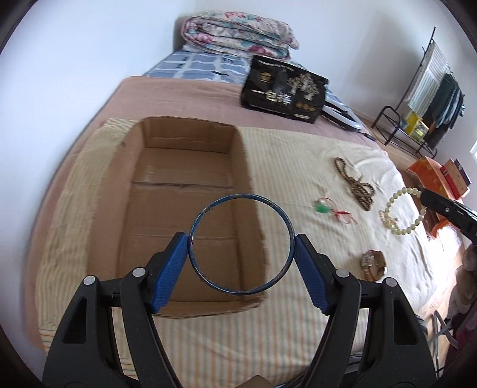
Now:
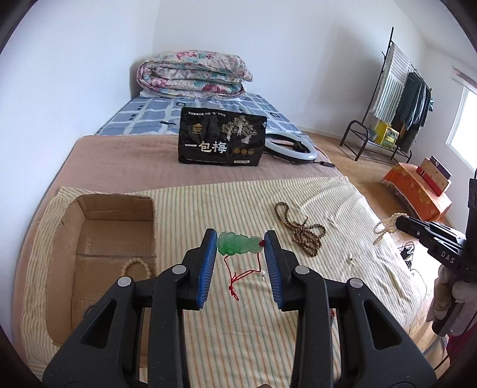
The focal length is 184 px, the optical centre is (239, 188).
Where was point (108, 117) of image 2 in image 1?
[152, 64]
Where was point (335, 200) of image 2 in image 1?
[379, 168]
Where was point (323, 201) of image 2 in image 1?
[370, 166]
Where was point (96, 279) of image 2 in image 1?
[158, 211]
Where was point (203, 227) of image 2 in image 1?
[277, 166]
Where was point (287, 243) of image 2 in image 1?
[347, 194]
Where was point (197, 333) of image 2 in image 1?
[276, 271]
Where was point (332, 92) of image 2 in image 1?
[370, 74]
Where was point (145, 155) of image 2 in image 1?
[205, 96]
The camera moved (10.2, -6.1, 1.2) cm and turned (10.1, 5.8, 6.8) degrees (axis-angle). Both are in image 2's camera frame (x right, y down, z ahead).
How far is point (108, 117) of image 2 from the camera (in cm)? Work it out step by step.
In image 1: (152, 64)
Lens distortion: too large to triangulate
Depth ≈ 67.2 cm
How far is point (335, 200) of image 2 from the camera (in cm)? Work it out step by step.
In image 1: (379, 168)
Lens distortion: too large to triangulate
Depth ≈ 48.6 cm
